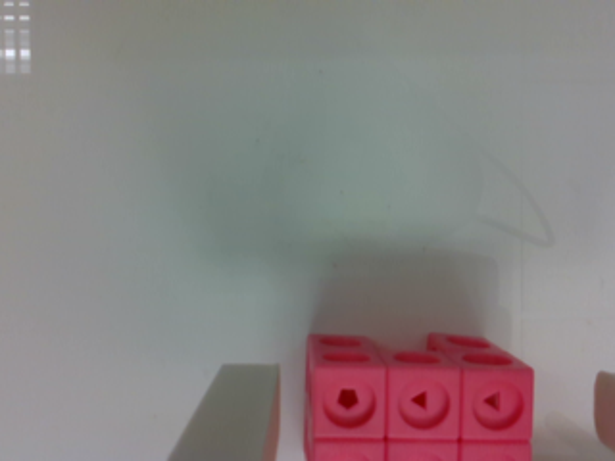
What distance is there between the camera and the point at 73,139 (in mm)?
183

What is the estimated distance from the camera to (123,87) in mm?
183

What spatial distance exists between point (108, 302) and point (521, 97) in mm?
146

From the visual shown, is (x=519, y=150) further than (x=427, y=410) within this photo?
Yes

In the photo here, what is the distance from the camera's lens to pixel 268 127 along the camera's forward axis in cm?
18.6

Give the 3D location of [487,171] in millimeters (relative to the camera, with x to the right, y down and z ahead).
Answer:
(57, -18, 190)

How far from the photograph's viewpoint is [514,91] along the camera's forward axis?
190mm

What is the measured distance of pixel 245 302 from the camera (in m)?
0.188

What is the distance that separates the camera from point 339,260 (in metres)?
0.189

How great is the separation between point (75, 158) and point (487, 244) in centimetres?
13.3

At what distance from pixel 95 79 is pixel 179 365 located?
0.305 ft

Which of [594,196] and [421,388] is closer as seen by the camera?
[421,388]

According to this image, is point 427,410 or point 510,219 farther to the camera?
point 510,219

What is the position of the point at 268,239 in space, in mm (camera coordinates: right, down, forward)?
(-13, 3, 188)

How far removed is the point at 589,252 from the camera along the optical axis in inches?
7.60

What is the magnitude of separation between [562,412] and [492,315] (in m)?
0.039

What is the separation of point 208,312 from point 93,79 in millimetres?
80

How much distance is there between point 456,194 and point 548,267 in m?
0.038

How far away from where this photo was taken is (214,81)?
185 millimetres

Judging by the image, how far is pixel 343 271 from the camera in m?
0.189

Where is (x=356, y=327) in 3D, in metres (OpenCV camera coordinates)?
(0.015, 0.032, 0.190)
